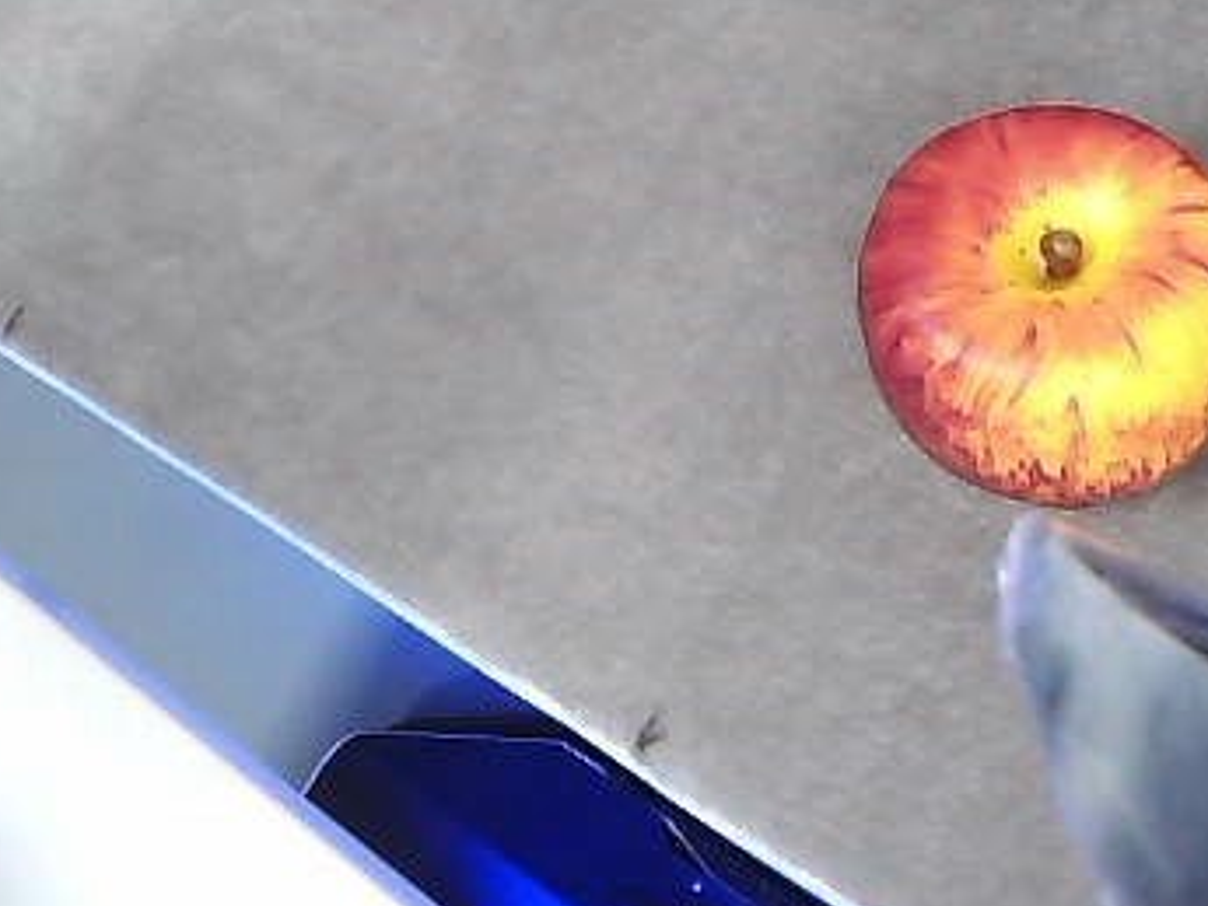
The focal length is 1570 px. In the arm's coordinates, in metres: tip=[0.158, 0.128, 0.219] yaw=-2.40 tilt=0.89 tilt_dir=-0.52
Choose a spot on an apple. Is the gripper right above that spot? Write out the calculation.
Apple: pixel (1059, 295)
Where the gripper would land: (847, 849)
Gap right in the picture ≈ 0.054 m
Gap up in the picture ≈ 0.082 m
Picture right, in the arm's axes = (cos(yaw), sin(yaw)) = (cos(-2.40), sin(-2.40)) = (-0.737, -0.675)
Picture up, in the arm's axes = (-sin(yaw), cos(yaw)) = (0.675, -0.737)
Move = gap right × picture right + gap up × picture up = 0.054 × (-0.737, -0.675) + 0.082 × (0.675, -0.737) = (0.016, -0.097) m
Target = tip + move = (0.158, 0.128) + (0.016, -0.097) = (0.174, 0.031) m
Distance to move = √(0.016² + (-0.097)²) = 0.098 m
Lined up (within 0.02 m)? 0.098 ≥ 0.02, so no
